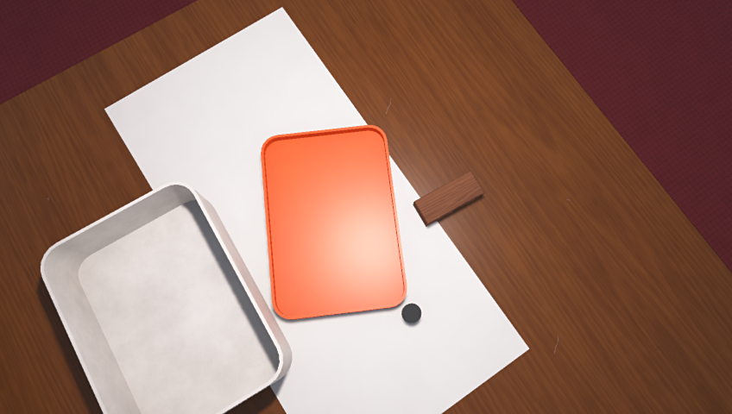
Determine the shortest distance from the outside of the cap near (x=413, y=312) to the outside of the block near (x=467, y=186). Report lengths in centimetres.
about 10.0 centimeters
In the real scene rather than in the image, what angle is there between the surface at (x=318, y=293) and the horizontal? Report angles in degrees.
about 0°
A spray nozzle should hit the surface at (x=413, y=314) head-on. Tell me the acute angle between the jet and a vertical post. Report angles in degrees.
about 0°
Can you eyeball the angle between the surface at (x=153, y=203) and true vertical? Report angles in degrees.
about 0°
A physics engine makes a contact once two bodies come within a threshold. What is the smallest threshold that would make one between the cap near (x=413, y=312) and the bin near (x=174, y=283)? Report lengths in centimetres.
about 14.1 centimeters
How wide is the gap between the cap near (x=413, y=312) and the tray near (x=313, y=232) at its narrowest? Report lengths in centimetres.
about 0.6 centimeters
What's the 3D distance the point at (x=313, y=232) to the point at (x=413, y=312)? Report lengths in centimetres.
about 16.1 centimeters
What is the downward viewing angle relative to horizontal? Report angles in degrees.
about 76°
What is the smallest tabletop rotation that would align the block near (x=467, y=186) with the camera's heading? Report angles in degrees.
about 60°
